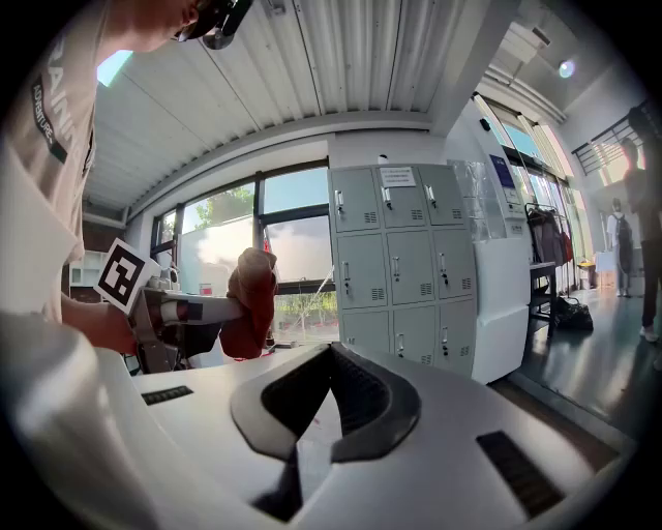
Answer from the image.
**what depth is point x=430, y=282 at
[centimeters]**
82.8

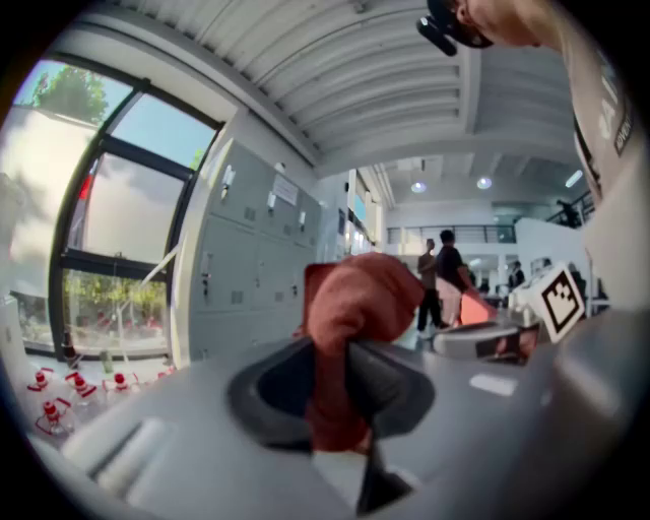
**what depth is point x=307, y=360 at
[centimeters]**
8.4

